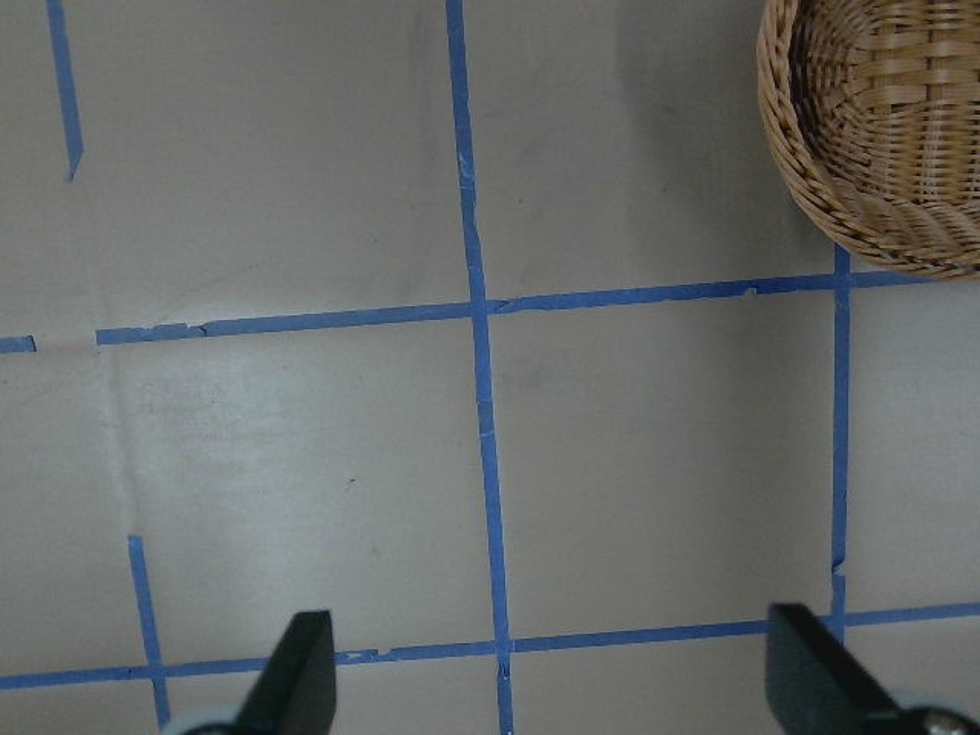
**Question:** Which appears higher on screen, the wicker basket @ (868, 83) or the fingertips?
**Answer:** the wicker basket @ (868, 83)

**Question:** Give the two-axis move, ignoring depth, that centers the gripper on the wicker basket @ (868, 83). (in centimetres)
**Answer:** right by 21.4, then up by 19.9

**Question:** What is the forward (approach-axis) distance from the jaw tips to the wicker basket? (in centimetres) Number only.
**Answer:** 29.3

